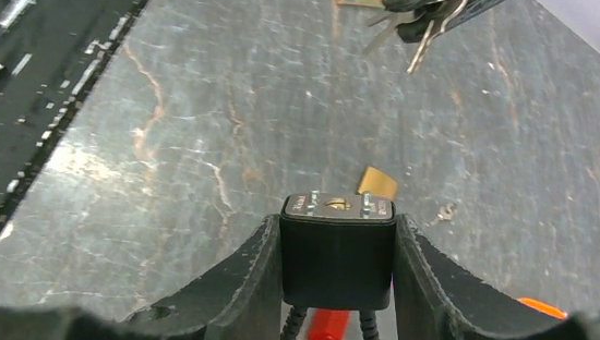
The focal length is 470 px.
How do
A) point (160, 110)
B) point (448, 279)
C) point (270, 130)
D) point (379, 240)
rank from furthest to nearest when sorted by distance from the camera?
1. point (270, 130)
2. point (160, 110)
3. point (379, 240)
4. point (448, 279)

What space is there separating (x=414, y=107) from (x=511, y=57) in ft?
0.704

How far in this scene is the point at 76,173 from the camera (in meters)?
0.350

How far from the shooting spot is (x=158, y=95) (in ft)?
1.286

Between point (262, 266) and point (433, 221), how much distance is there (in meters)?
0.410

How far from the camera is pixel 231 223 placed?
1.273ft

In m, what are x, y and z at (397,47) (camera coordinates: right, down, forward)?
(0.112, -0.140, 0.529)

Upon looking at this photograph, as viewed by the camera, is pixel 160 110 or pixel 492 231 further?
pixel 492 231

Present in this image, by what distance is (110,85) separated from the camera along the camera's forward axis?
1.240ft

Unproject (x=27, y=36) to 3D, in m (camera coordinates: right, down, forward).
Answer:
(-0.197, -0.097, 0.361)

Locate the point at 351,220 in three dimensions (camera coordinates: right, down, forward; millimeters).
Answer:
(15, 14, 130)

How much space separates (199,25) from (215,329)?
399 millimetres

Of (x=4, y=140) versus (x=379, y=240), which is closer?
(x=379, y=240)

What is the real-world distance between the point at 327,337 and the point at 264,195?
0.127 m

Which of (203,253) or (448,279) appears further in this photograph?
(203,253)

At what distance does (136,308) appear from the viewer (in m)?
0.342

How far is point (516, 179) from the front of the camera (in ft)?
1.832

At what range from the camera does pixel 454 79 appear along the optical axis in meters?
0.558

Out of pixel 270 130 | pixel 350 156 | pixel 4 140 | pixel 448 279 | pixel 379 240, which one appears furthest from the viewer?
pixel 350 156

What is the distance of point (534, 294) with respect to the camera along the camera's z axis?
515mm

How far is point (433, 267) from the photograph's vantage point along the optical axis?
95 millimetres

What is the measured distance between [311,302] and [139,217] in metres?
0.249

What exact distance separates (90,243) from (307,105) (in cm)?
22.0
